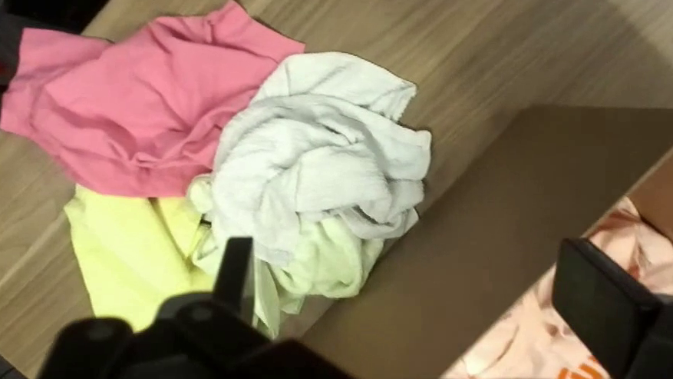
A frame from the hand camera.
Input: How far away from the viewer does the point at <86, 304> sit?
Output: 23.9 inches
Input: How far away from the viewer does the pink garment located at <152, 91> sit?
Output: 21.3 inches
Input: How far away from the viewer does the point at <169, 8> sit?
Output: 21.8 inches
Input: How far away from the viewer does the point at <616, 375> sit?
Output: 5.4 inches
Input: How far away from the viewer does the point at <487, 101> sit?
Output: 23.1 inches
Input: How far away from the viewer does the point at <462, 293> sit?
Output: 16.9 inches
